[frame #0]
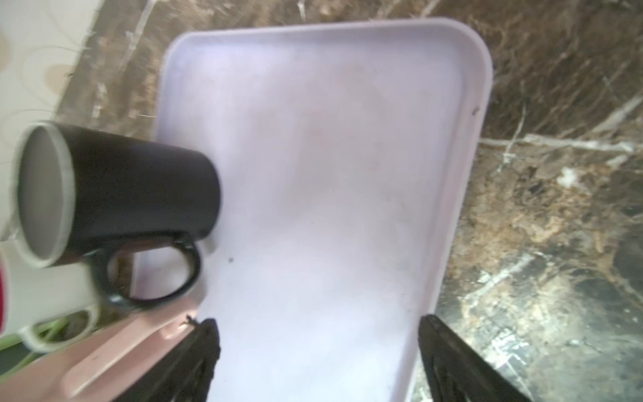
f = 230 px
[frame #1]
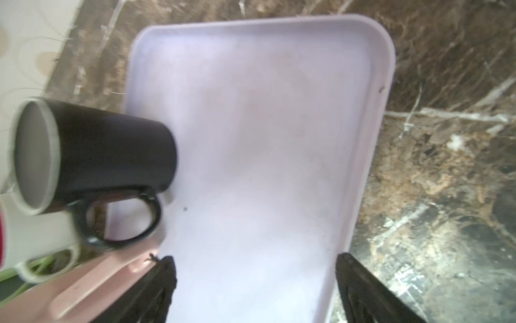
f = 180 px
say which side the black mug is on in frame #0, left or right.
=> Left.
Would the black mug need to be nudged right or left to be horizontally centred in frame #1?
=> Right.
